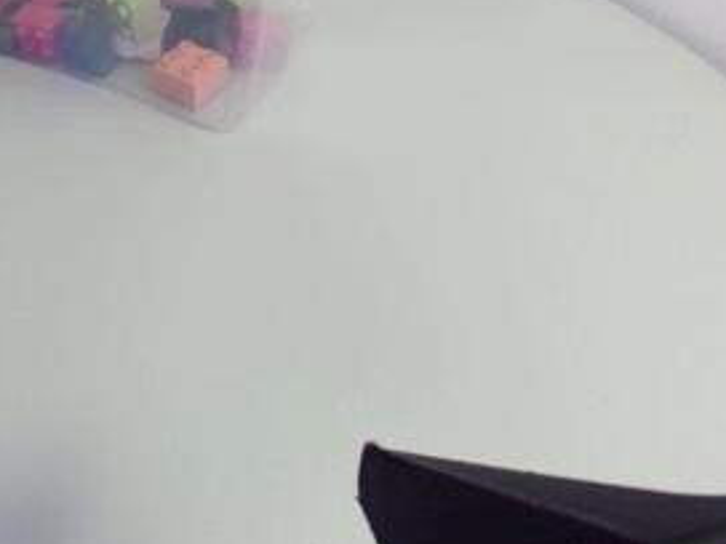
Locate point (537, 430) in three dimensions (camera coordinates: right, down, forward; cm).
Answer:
(9.0, 7.5, 28.7)

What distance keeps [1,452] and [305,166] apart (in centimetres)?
21.7

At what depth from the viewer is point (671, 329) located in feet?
1.140

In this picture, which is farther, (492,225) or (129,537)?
(492,225)

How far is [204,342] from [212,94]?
135 mm

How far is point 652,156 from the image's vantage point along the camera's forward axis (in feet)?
1.433

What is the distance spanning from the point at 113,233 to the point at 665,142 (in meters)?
0.427

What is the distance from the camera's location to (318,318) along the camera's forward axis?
0.942ft

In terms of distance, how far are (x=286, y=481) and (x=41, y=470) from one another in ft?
0.341

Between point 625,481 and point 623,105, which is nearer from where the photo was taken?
point 625,481

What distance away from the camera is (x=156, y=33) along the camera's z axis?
0.280m

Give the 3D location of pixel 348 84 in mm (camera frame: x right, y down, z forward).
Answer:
(-5, -121, 384)

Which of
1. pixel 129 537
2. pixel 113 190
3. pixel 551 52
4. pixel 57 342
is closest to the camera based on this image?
pixel 129 537

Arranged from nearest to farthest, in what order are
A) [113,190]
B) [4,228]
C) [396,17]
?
[4,228]
[113,190]
[396,17]

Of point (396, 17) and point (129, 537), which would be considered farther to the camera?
point (396, 17)

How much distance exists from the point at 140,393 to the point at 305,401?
2.87 inches

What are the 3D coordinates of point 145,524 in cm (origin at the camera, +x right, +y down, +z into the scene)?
(-8.3, 10.2, 21.7)

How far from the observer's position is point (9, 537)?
0.196m

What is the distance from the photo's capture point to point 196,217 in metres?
0.301

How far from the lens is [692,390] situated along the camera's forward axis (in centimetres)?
32.9

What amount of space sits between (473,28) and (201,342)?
345mm

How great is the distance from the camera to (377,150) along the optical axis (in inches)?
14.03

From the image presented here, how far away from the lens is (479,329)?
30.8 cm
